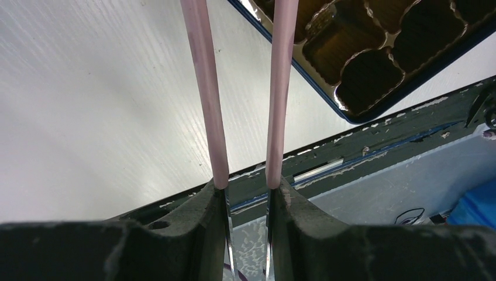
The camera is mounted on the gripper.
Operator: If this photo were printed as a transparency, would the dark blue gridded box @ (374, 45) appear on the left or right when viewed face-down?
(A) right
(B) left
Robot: (B) left
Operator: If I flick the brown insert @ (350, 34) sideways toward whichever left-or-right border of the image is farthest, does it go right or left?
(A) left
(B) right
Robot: (A) left
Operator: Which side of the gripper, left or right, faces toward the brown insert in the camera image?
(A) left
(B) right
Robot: (B) right
